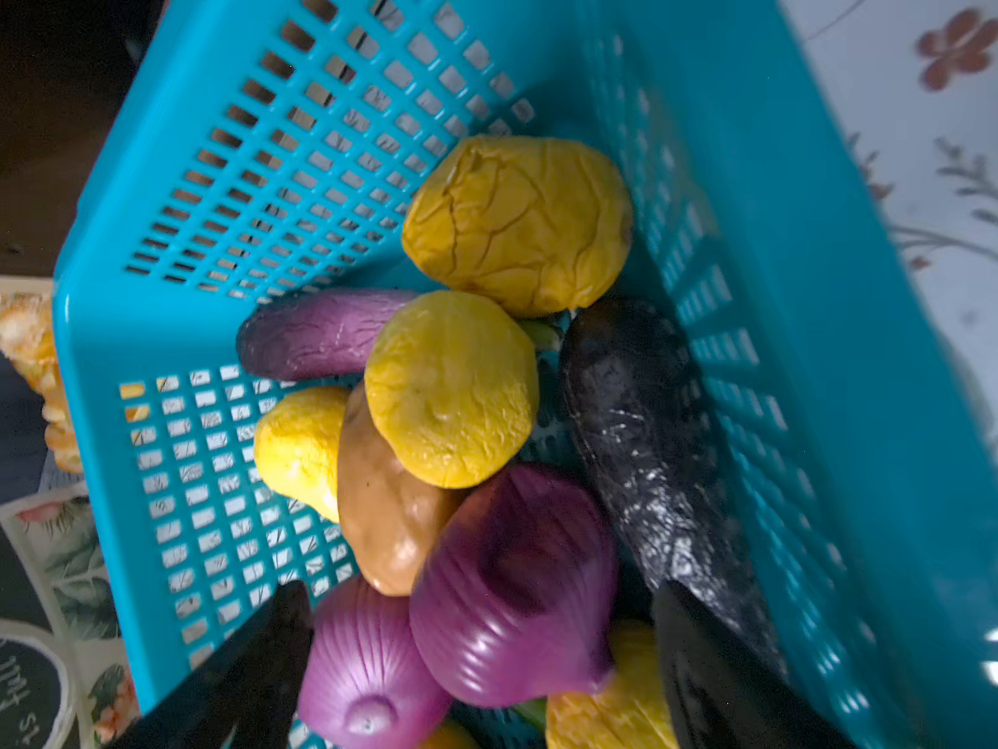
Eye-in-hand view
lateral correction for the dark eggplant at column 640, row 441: right
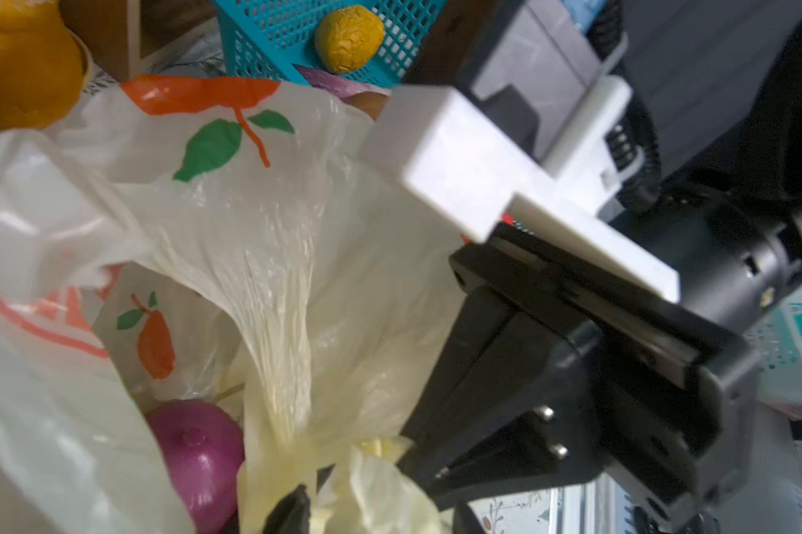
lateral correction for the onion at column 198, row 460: left
